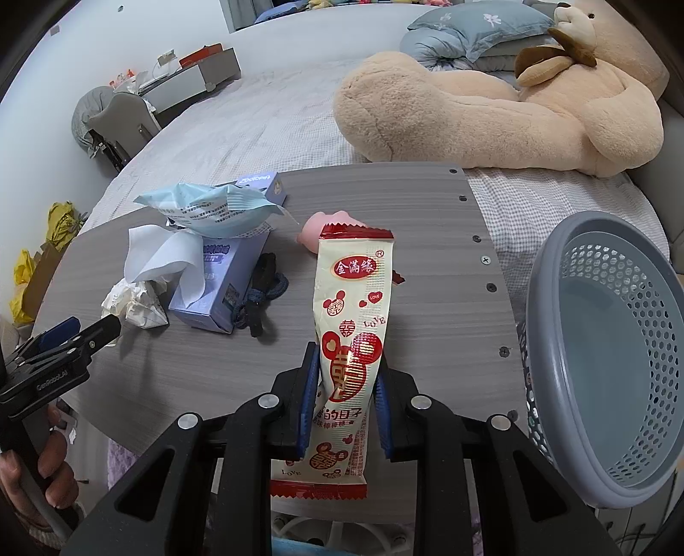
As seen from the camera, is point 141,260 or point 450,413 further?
point 141,260

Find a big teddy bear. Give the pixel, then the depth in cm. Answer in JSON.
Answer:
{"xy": [492, 107], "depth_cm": 31.1}

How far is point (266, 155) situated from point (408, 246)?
0.45 metres

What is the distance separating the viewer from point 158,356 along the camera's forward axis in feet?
0.58

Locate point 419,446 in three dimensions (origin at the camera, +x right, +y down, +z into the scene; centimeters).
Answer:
(2.2, 4.4, 6.4)

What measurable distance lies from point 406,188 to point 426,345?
0.499 feet

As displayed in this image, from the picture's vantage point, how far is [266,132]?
22.55 inches

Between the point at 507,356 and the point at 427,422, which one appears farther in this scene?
the point at 507,356

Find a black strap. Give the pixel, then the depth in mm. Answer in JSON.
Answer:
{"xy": [261, 295], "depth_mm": 179}

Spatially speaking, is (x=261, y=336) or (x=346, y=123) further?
(x=346, y=123)

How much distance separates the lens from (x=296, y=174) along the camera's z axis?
27.0 cm

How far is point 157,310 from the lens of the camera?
7.06 inches

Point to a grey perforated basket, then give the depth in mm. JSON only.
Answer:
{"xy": [540, 342], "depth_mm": 123}

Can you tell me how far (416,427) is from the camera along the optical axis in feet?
0.23

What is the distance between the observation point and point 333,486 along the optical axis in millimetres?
87

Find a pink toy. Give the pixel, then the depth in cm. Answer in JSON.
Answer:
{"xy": [310, 231], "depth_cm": 18.3}

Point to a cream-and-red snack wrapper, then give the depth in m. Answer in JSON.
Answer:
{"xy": [351, 300], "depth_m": 0.104}

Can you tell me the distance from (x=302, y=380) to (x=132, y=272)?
133 millimetres

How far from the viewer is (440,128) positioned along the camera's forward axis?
0.974 feet

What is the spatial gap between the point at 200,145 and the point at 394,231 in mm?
753

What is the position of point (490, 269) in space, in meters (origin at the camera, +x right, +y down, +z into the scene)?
(0.111, -0.017, 0.176)

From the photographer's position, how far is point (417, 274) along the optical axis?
0.600 feet
